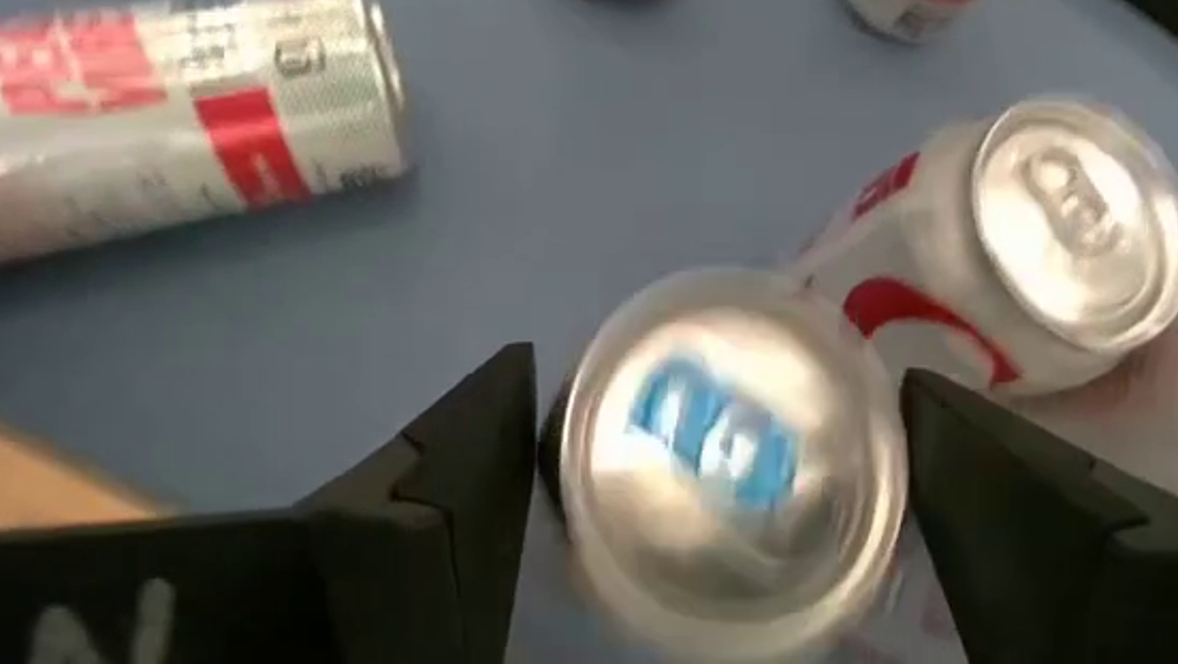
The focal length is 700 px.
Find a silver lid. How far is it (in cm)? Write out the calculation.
Pixel: (733, 462)
Edge pixels: (562, 465), (903, 465)
Span in pixels = 903 - 562 = 341 px
Actual span: about 4.6 cm
Depth = focal length * actual span / span in pixels = 700 * 4.6 / 341 = 9.4 cm
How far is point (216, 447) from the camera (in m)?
0.19
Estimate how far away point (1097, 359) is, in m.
0.14
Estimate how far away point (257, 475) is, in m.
0.20
